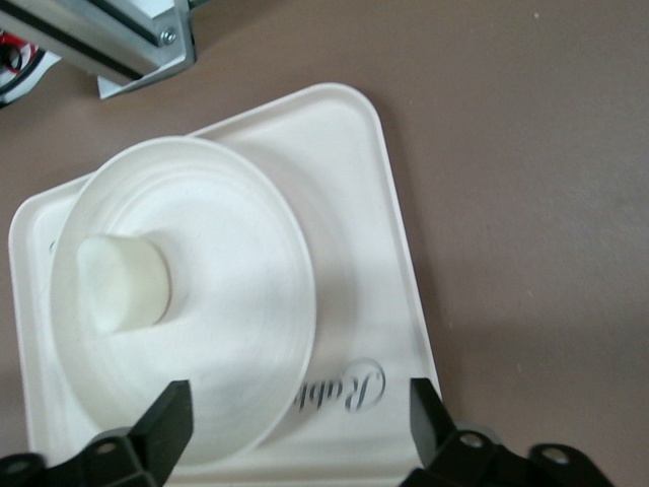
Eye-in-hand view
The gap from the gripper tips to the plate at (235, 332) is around 3.9 inches.
